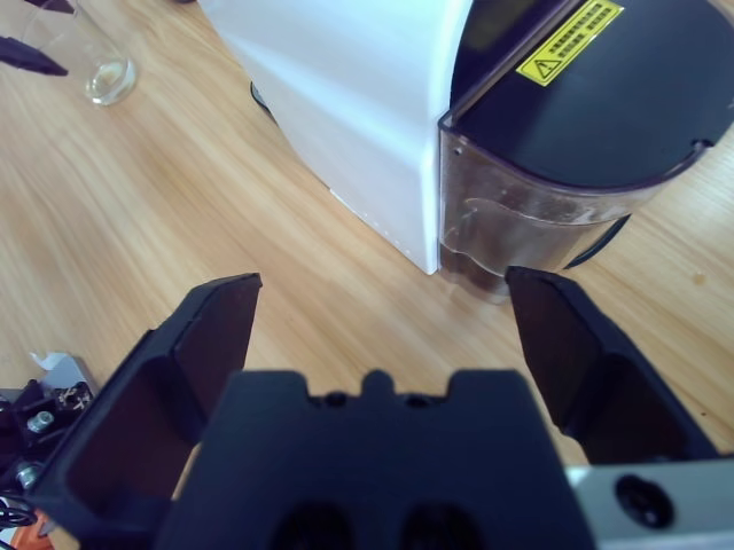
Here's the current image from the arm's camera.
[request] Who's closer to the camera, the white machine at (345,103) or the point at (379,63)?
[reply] the point at (379,63)
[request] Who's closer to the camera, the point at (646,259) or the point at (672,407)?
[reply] the point at (672,407)
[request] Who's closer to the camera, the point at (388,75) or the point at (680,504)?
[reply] the point at (680,504)
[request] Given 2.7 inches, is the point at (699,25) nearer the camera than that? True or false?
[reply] false
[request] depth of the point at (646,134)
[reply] 4.1 inches
